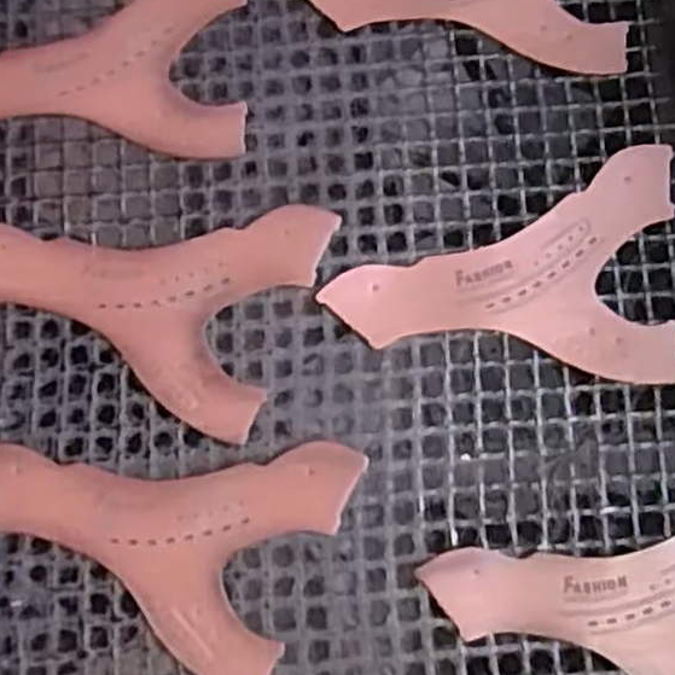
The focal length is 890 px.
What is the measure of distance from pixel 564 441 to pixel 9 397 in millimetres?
323

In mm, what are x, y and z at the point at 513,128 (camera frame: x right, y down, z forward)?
(109, -129, 533)

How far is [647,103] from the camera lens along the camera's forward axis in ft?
1.71

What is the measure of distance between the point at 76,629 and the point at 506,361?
282 millimetres

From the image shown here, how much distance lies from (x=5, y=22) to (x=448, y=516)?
1.344 feet

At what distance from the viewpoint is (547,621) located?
497 millimetres

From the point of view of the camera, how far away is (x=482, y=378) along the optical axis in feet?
1.69

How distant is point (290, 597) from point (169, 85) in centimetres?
31.1

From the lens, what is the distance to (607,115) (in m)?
0.52

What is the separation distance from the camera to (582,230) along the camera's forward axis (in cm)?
51.6

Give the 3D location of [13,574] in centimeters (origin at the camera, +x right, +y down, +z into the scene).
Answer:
(-17.9, 13.0, 53.3)

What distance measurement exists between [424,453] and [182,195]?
0.21 meters

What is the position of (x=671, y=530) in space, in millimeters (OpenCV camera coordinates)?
(186, 107, 492)

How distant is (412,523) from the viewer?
512 millimetres

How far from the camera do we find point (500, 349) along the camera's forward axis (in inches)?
20.21

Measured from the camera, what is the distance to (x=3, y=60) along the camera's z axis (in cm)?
55.6

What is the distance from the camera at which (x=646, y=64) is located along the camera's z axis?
1.727ft

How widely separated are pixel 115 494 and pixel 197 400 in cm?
6.9
